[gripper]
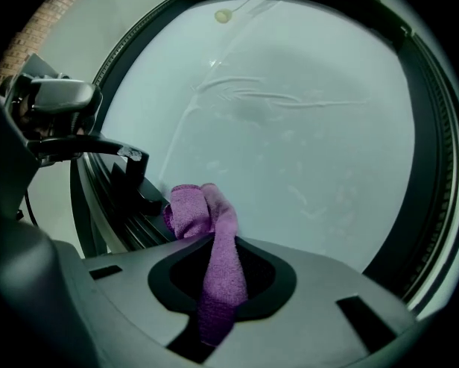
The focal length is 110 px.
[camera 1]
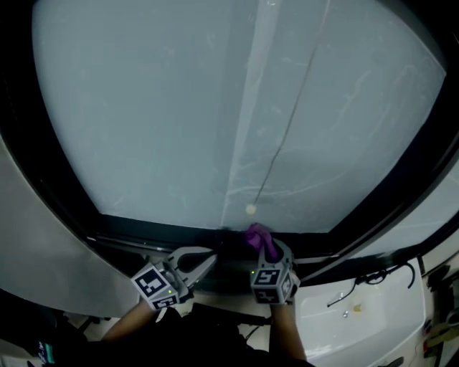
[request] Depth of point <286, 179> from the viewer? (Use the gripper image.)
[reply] Relative to the camera, point <286, 179> sits at a depth of 0.122 meters.
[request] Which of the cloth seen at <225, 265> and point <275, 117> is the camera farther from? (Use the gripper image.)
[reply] Between the cloth seen at <225, 265> and point <275, 117>, the object deeper in the scene is point <275, 117>.
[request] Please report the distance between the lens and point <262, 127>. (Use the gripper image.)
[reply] The depth of point <262, 127> is 0.122 meters.
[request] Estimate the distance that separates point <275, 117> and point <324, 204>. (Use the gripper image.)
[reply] distance from point <275, 117> to point <324, 204> is roughly 0.121 meters
